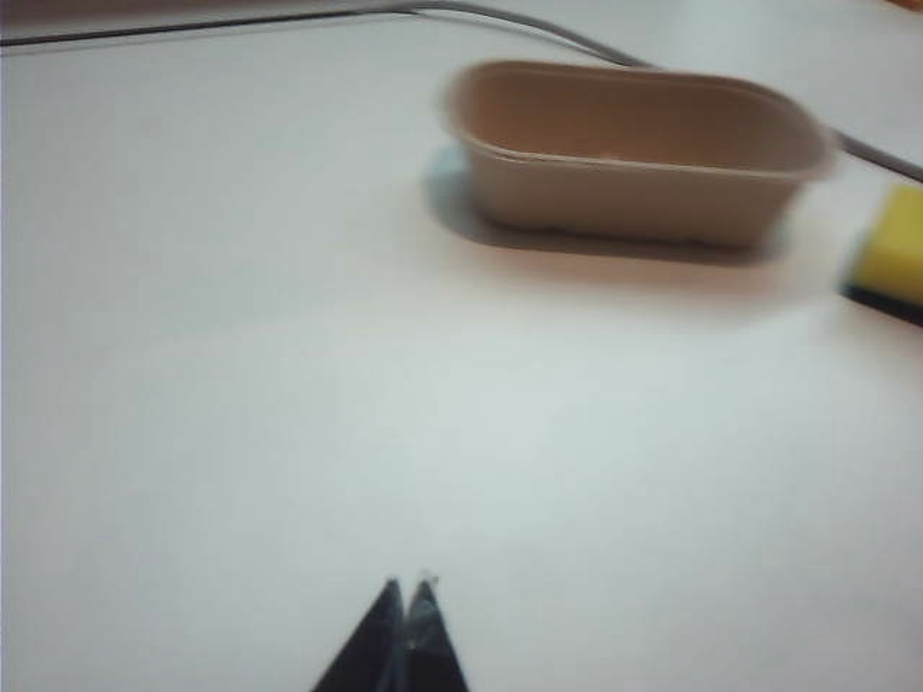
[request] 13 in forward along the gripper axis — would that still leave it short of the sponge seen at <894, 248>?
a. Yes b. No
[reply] b
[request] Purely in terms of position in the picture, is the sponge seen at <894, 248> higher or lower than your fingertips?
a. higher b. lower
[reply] a
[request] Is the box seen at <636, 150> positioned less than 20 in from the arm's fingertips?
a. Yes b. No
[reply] a
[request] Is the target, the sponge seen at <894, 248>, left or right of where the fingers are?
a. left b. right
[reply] b
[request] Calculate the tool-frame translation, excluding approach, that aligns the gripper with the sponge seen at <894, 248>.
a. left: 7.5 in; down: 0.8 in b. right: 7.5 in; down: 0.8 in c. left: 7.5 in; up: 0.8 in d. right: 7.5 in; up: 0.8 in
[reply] b
